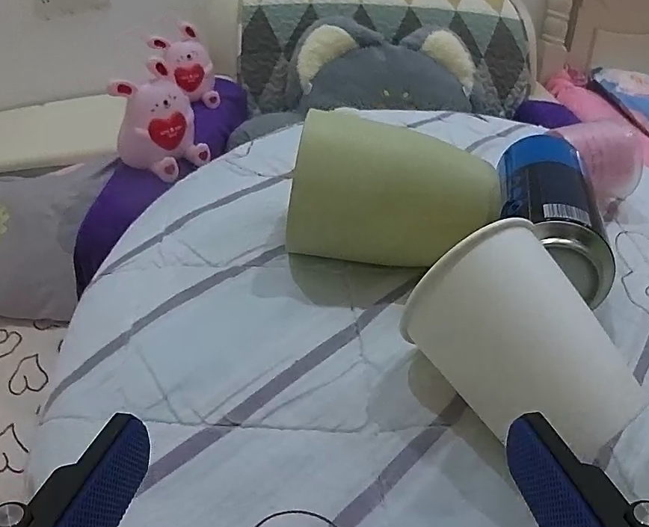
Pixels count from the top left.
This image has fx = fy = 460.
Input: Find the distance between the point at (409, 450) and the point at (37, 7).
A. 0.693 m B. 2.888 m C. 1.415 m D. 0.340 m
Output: C
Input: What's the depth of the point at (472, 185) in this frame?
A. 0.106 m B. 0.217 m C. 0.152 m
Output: B
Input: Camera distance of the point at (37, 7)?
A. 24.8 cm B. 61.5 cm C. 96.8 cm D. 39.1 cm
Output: C
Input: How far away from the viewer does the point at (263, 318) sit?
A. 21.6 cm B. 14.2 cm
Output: A
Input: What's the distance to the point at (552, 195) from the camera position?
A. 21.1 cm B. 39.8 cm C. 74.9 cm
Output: A
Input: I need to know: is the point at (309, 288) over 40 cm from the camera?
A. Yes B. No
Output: B
